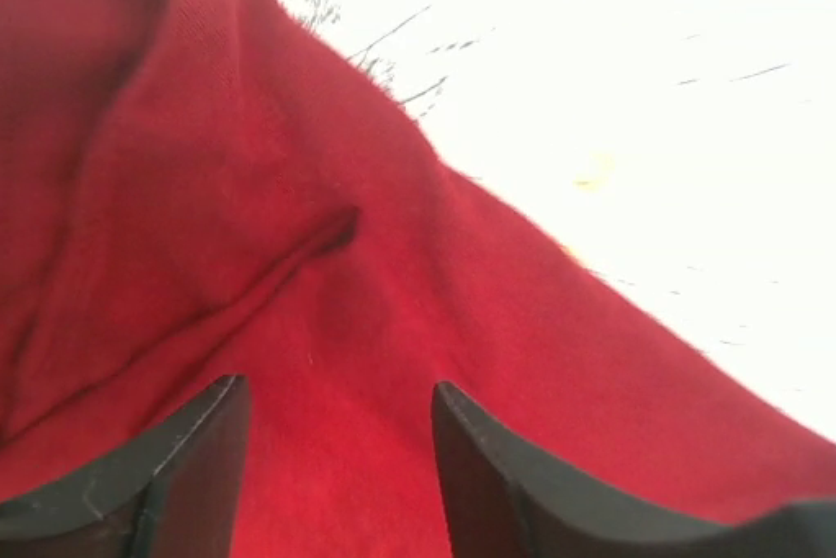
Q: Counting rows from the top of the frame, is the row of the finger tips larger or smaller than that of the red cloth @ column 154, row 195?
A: The row number is larger for the finger tips.
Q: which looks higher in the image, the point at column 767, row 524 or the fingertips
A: The fingertips are higher in the image.
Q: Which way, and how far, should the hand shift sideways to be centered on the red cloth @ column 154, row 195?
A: The lateral offset of the red cloth from the gripper fingertips is 4.2 centimeters left.
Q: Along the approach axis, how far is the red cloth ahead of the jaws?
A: The axial distance from the jaws to the red cloth is 3.5 centimeters.
